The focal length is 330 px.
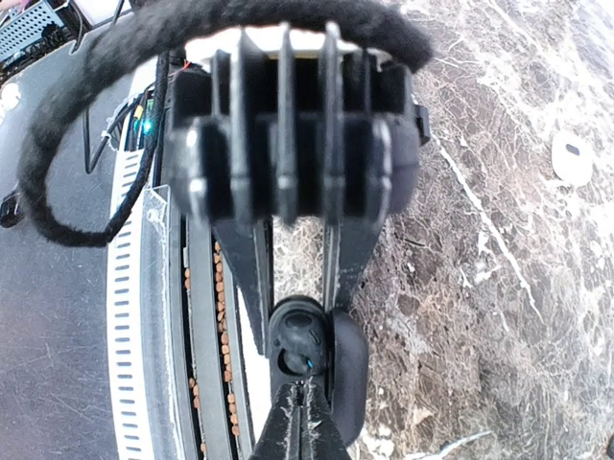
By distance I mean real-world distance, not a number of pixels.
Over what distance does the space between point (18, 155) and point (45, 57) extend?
256mm

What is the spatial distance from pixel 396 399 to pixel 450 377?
4.4 cm

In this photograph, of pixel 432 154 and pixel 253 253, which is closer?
pixel 253 253

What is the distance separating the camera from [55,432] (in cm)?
22.1

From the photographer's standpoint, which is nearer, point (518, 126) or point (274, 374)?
point (274, 374)

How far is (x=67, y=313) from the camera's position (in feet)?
0.86

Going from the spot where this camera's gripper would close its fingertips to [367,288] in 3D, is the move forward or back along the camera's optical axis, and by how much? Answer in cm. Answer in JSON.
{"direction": "forward", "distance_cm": 14.8}

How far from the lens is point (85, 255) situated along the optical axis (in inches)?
11.03

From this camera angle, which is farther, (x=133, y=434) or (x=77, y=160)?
(x=77, y=160)

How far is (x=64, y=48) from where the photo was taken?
0.44m

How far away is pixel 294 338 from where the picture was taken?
11.3 centimetres

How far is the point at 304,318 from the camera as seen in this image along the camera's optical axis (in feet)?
0.39

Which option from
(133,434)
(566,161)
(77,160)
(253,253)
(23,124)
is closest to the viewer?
(253,253)

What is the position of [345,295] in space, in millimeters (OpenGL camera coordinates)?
(18, -24, -122)

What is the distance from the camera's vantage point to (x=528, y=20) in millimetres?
326

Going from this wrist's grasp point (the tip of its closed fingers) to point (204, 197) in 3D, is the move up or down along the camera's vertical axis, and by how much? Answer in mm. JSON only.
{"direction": "up", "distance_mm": 56}

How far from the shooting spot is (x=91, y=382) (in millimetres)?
237

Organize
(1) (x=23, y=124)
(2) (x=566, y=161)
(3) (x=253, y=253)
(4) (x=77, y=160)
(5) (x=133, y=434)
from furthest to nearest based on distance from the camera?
(1) (x=23, y=124) > (4) (x=77, y=160) > (2) (x=566, y=161) > (5) (x=133, y=434) > (3) (x=253, y=253)

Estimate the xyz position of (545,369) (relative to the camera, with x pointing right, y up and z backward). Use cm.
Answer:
(19.9, -11.1, -19.6)

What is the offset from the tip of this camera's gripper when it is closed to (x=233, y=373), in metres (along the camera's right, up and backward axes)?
(-0.049, -0.057, -0.138)

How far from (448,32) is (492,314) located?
0.33 meters

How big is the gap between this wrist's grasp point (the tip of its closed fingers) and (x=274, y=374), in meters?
0.03

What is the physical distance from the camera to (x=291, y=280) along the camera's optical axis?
0.823 feet

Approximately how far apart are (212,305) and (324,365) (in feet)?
0.52

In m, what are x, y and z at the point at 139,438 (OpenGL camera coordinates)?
(-0.133, -0.175, -0.217)

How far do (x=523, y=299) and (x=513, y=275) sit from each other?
2.2cm

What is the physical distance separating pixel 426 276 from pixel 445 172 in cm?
9.5
